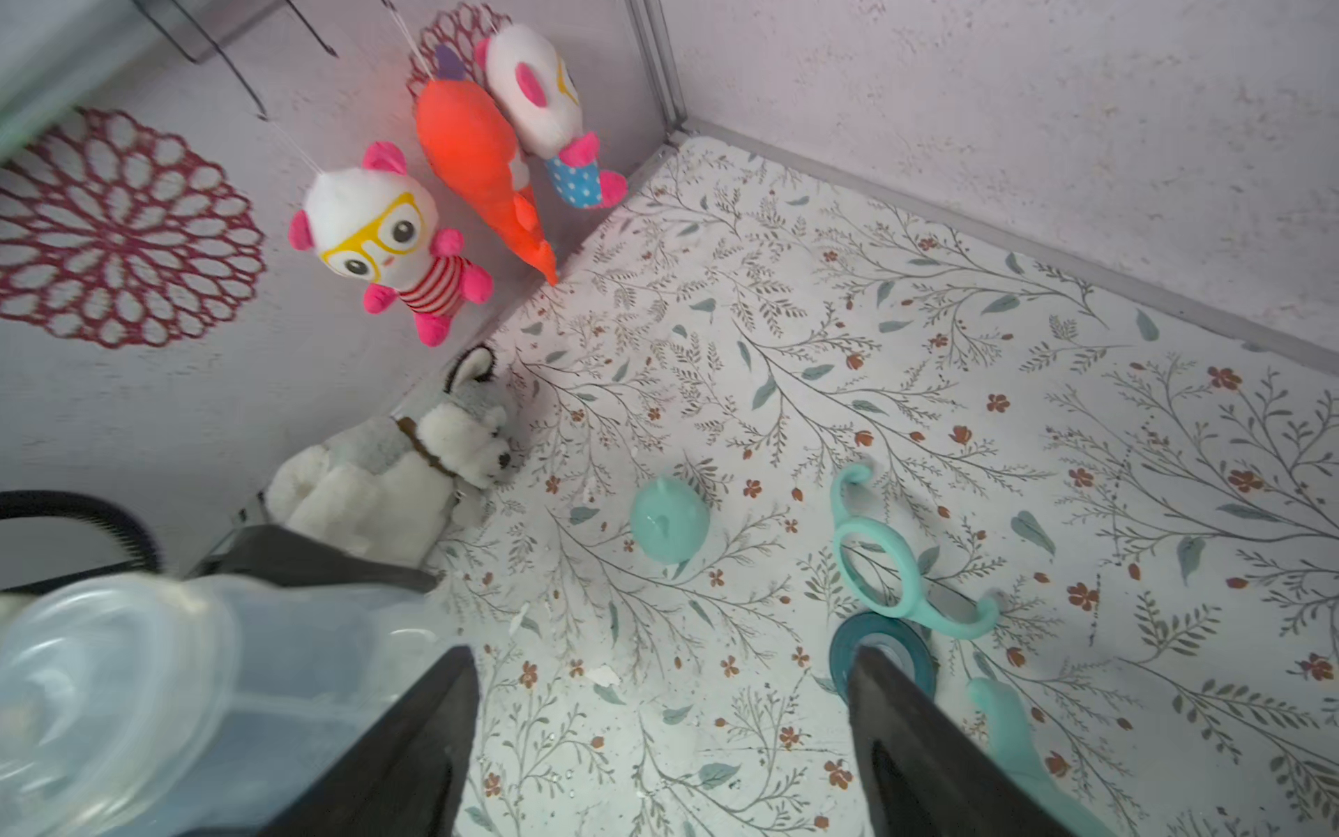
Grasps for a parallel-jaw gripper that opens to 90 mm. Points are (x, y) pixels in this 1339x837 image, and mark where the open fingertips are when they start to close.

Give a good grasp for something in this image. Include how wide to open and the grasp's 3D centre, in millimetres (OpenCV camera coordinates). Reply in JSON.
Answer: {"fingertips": [[637, 562], [702, 483]], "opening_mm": 85, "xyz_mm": [6, 91, 410]}

